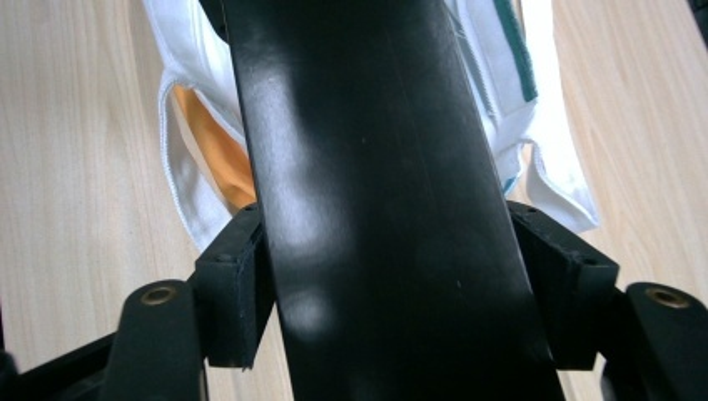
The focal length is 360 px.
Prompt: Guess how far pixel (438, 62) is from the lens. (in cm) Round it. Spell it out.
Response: seven centimetres

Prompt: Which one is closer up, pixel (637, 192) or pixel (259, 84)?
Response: pixel (259, 84)

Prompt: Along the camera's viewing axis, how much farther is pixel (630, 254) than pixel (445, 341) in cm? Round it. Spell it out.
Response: twenty-three centimetres

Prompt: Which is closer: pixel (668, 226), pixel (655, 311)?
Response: pixel (655, 311)

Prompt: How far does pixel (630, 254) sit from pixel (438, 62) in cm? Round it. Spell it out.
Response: thirty-one centimetres

